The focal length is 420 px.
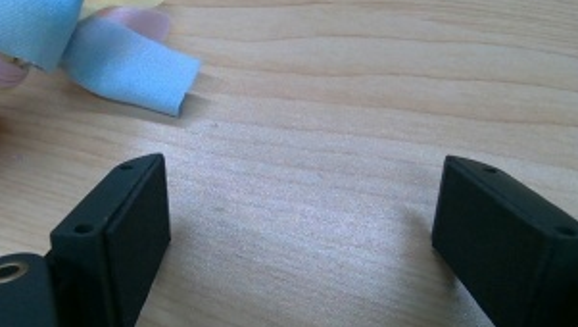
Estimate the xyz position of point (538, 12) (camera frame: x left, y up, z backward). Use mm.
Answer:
(-86, 52, -148)

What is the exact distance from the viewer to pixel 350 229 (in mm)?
105

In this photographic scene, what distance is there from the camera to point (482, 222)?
79 mm

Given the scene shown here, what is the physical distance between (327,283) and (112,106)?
0.079 metres

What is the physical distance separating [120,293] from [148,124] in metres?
0.067

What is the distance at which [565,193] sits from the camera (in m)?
0.113

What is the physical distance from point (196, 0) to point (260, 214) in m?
0.083

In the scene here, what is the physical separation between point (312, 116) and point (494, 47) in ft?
0.219

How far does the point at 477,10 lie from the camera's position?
0.147 m

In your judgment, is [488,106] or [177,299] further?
[488,106]

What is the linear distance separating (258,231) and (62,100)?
7.2cm

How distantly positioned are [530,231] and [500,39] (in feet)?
0.310

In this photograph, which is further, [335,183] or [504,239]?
[335,183]

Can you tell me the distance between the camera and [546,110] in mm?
127

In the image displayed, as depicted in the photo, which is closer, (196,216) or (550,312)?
(550,312)

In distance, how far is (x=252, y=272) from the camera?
9.9 centimetres

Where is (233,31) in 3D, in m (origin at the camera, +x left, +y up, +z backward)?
(0.019, 0.043, -0.137)

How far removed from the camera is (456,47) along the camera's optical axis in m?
0.138

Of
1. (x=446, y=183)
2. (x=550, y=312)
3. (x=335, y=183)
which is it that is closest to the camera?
(x=550, y=312)

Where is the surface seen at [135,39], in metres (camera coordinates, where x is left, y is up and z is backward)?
(0.043, 0.035, -0.114)

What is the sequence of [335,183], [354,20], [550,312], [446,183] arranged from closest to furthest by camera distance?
1. [550,312]
2. [446,183]
3. [335,183]
4. [354,20]

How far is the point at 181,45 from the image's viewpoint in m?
0.133

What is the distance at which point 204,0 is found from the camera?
0.473 feet
